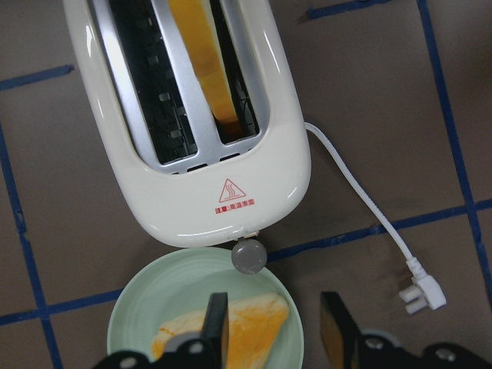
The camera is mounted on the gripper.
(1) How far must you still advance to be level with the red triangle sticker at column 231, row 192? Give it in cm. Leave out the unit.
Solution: 6.8
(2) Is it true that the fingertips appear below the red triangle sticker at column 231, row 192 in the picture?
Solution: yes
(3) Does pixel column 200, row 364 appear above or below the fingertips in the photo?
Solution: below
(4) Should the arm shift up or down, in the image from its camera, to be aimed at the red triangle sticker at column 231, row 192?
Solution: up
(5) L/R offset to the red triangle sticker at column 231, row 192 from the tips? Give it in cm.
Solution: left by 2.2
